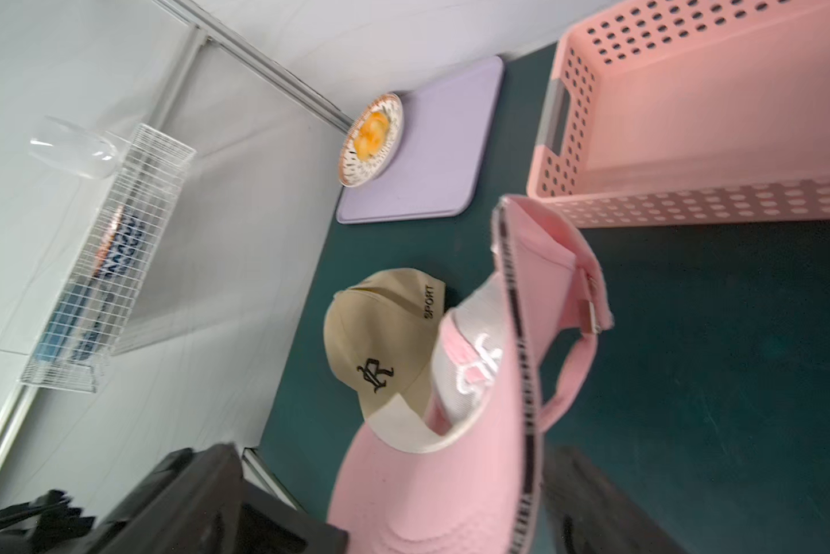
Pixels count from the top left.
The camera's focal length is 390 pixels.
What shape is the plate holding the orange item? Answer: The plate is round.
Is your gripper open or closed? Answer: My gripper looks open, with its two dark fingers spread apart at the bottom of the view.
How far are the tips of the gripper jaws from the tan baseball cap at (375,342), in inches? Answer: 16.1
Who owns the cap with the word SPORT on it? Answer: I can't tell from the photo who owns that cap.
